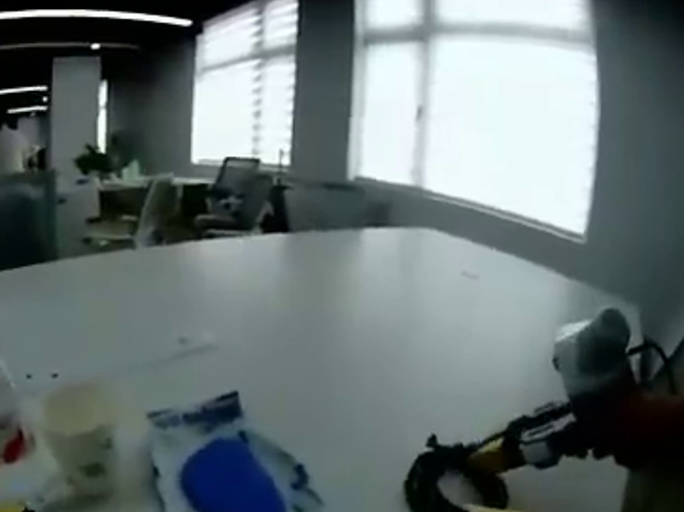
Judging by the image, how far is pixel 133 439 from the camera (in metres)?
0.32

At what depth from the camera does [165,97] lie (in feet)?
14.66

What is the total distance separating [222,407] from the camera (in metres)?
0.38

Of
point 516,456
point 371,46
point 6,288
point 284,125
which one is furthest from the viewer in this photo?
point 284,125

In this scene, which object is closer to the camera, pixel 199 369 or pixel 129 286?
pixel 199 369

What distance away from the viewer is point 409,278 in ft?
2.78

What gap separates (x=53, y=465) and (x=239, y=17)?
430.4 cm

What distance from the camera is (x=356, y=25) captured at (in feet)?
8.56

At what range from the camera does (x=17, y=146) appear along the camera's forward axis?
6.298 feet

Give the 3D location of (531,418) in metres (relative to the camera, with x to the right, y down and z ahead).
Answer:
(0.184, 0.140, 0.322)

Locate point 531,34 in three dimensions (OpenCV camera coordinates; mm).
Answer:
(1135, -1280, 1849)

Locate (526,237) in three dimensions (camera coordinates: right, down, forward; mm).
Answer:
(1012, -133, 2026)

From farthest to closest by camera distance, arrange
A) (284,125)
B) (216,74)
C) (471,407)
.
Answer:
(216,74)
(284,125)
(471,407)

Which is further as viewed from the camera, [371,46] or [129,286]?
[371,46]

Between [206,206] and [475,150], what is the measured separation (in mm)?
1909

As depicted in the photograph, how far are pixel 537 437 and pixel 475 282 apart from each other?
0.62 m

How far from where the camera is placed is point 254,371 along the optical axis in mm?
462

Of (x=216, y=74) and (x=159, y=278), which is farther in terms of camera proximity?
(x=216, y=74)

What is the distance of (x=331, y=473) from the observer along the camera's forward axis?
1.054ft

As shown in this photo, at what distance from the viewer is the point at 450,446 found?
0.36m

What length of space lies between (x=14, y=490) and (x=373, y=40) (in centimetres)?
305.8

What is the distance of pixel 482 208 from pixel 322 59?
5.559 ft

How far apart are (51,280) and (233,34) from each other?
383.4cm
